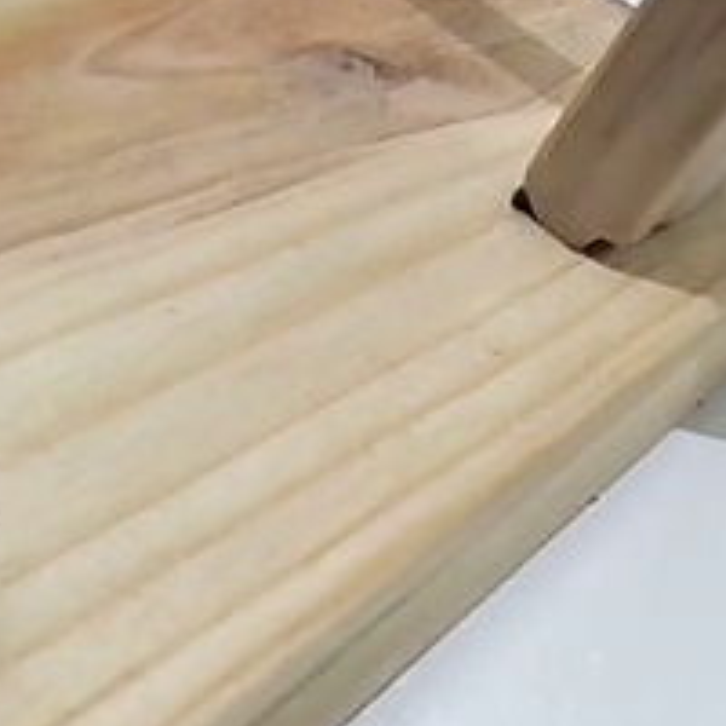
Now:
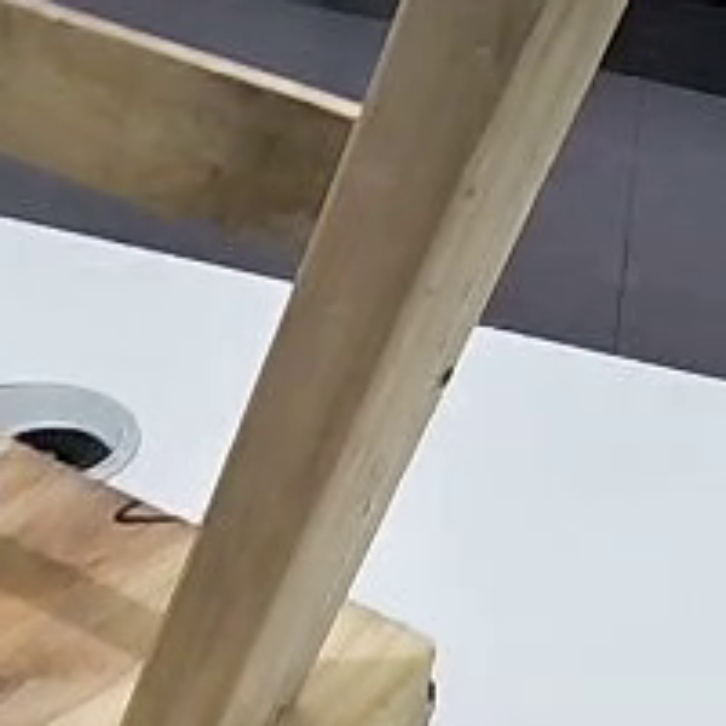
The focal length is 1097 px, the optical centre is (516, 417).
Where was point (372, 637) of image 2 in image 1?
out of view
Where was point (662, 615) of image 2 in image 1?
out of view
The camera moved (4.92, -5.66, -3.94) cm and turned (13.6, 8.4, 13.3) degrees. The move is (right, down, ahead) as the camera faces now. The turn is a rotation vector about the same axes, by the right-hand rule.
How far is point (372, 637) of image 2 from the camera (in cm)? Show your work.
Match in image 1: out of view, so can't triangulate
Estimated depth: about 24.4 cm
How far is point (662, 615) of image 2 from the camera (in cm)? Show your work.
Match in image 1: out of view, so can't triangulate
Estimated depth: about 30.4 cm
